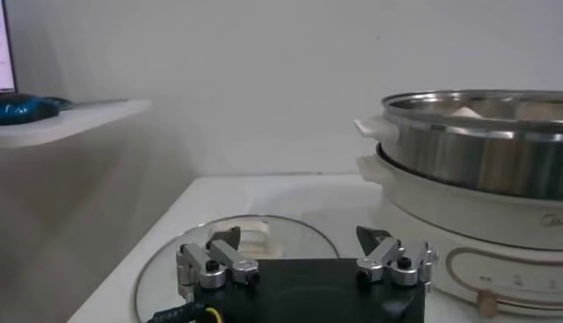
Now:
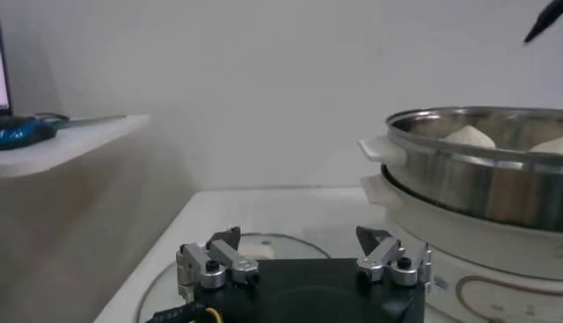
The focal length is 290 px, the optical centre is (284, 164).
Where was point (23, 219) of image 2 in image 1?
[25, 205]
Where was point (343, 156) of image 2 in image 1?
[342, 143]
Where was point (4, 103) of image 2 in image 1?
[11, 86]
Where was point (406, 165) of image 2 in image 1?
[400, 140]
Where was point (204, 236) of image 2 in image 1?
[203, 218]
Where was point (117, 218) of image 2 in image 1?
[118, 204]
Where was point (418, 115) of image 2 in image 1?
[414, 98]
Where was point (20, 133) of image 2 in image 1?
[24, 109]
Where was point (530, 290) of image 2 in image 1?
[518, 260]
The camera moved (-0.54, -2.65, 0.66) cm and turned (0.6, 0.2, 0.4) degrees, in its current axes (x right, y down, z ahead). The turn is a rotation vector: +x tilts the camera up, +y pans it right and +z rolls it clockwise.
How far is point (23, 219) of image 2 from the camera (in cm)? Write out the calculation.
In image 1: (25, 205)
Lens distortion: small
With the camera's turn undone = (25, 205) rotated by (-0.6, -0.2, -0.4) degrees = (23, 210)
Shift in y = 210 - 219 = -9 px, too small to triangulate
Estimated depth ≈ 78.4 cm
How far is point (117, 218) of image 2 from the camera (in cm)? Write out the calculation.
In image 1: (118, 204)
Lens distortion: small
With the camera's turn undone = (118, 204) rotated by (-0.6, -0.2, -0.4) degrees = (117, 208)
Shift in y = 208 - 218 = -10 px
Pixels from centre = 208 - 164 = 44 px
Depth = (focal length · move down - pixels from centre · move ahead) / shift = (290 · (-2.65) - 44 · 0.66) / (-10) = (-768.5 - 29.04) / (-10) = -797.54 / (-10) = 79.8 cm
